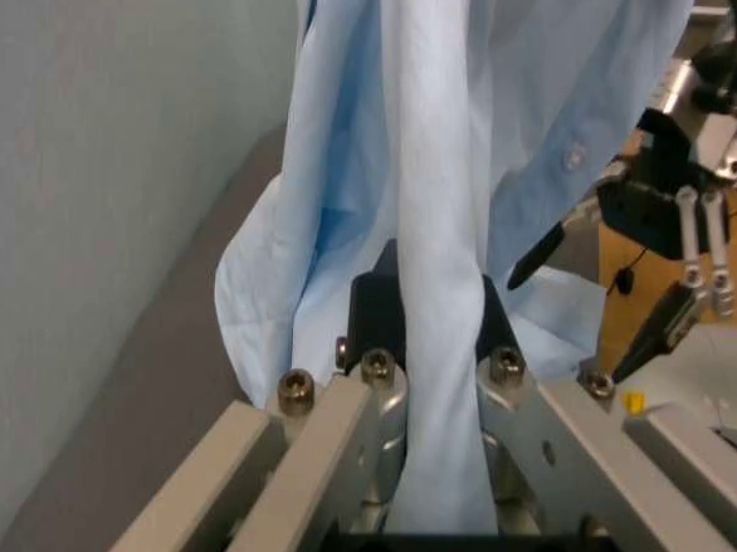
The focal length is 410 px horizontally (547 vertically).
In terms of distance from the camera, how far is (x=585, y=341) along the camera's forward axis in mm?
380

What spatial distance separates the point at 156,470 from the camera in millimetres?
430

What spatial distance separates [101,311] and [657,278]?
1244mm

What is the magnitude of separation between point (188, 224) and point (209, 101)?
0.166 m

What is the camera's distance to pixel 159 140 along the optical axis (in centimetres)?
60.7

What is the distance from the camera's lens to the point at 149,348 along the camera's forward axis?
548 millimetres

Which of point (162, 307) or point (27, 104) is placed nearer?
point (27, 104)

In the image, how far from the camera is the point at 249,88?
0.795 m

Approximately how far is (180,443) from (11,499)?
0.651 ft

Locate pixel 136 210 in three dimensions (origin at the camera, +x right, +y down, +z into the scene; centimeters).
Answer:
(-33.0, -7.0, 57.9)

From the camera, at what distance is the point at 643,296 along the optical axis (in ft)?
3.432

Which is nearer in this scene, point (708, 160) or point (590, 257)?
point (708, 160)

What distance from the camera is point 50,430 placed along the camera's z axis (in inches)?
19.25

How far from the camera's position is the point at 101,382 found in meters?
0.544

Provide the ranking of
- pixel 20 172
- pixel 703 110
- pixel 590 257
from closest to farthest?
pixel 703 110, pixel 20 172, pixel 590 257

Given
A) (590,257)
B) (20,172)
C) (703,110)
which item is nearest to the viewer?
(703,110)

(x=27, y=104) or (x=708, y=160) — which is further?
(x=27, y=104)

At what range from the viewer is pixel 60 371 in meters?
0.495

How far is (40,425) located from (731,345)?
3.192ft

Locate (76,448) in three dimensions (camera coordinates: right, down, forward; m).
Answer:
(-0.344, 0.152, 0.480)

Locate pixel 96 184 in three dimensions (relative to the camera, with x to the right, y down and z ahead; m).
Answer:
(-0.349, -0.088, 0.521)

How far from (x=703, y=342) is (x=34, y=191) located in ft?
3.094

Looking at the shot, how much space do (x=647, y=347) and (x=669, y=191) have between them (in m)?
0.086
